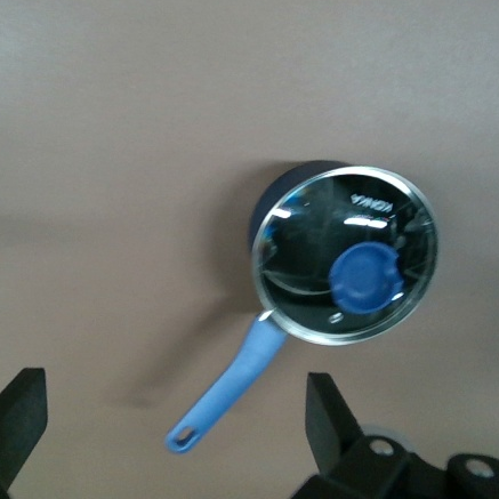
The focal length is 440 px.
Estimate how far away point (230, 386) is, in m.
0.423
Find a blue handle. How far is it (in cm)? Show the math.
Pixel: (265, 338)
Opposite edges: (177, 452), (274, 324)
Size in the image = √((274 − 177)² + (452 − 324)²) = 161 px
Physical size ≈ 16.1 cm
Depth = focal length × physical size ÷ size in the image = 440 × 16.1 ÷ 161 = 44.0 cm
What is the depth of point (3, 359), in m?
0.513
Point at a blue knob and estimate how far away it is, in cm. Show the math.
Pixel: (367, 281)
Opposite edges: (331, 284), (399, 271)
Size in the image = √((399 − 331)² + (284 − 271)²) = 69 px
Physical size ≈ 5.6 cm
Depth = focal length × physical size ÷ size in the image = 440 × 5.6 ÷ 69 = 35.7 cm
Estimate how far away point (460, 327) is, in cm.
52.4
